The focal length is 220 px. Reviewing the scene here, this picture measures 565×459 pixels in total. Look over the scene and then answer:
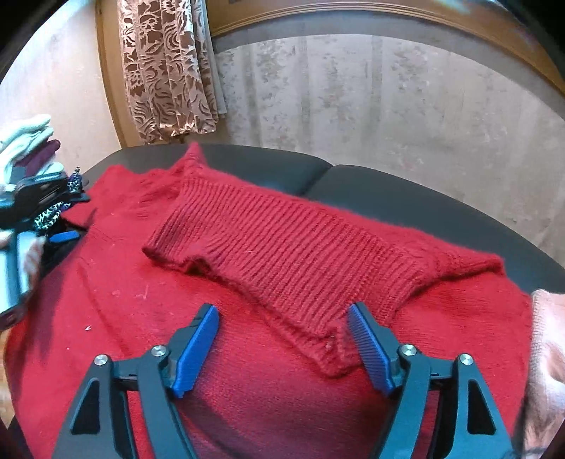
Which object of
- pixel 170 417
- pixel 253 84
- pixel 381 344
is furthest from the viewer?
pixel 253 84

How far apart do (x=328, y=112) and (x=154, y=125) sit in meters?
0.526

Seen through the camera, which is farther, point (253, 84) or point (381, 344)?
point (253, 84)

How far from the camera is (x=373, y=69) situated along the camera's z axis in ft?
1.066

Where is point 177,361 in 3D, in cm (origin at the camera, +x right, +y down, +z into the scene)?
(-3.6, 4.0, 6.1)

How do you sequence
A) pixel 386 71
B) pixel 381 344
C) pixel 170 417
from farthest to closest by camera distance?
pixel 386 71, pixel 381 344, pixel 170 417

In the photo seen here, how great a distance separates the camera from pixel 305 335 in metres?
0.104

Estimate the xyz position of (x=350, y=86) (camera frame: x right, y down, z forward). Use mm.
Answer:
(151, -351, 379)

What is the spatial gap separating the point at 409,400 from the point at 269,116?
2.069 ft

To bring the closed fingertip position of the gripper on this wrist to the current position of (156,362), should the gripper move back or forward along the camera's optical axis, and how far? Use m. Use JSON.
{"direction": "back", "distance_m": 0.072}

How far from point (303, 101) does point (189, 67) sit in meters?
0.303

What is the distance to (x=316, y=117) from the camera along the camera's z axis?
473 mm

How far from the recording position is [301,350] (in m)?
0.100

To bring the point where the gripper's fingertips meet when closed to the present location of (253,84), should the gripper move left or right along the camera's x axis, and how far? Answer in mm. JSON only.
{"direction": "left", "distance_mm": 80}

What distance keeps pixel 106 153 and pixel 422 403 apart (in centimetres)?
163.6

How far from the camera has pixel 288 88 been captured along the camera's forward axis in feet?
1.472

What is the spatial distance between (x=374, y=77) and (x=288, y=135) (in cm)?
28.3

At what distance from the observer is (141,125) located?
1.773 ft

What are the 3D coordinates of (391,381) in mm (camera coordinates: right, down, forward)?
(35, 44, 55)

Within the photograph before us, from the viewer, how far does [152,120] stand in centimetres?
52.7

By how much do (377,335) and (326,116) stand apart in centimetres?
52.1

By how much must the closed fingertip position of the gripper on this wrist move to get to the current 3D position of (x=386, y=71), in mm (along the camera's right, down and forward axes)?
(217, -400, 186)

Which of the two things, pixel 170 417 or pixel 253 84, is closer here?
pixel 170 417

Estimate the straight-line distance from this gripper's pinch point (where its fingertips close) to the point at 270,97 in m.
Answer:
0.554

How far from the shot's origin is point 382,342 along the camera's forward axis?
0.071 meters

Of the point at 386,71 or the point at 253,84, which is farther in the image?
the point at 253,84

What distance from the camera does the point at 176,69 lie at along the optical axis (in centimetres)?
38.5
